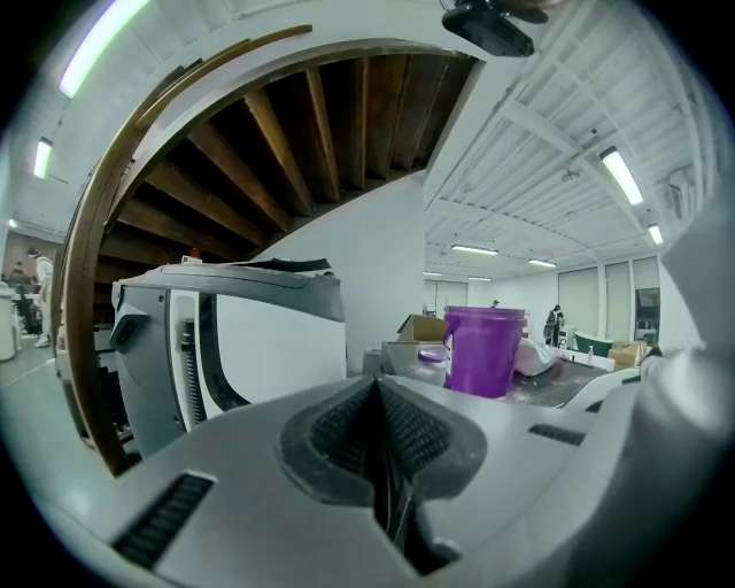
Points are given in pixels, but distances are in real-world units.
Straight-line distance, pixel column 258, row 180 to pixel column 284, row 368: 124 centimetres.
The estimated depth of the purple tub located at column 485, row 349 from the camera is 26 centimetres.
Between pixel column 457, row 380 and pixel column 493, row 232, the one more in the foreground is pixel column 457, row 380.
The z-distance from the camera to pixel column 480, row 374 is 26 centimetres.
Relative to the camera, pixel column 262, row 267 sits at a depth of 41 centimetres.
In camera coordinates, pixel column 284, row 368 has a depth of 30 centimetres.
In camera coordinates, pixel column 258, row 180 has a depth of 93 centimetres.
The real-world distance between pixel column 443, row 326 and the purple tub located at column 485, row 349 is approximately 101 centimetres.
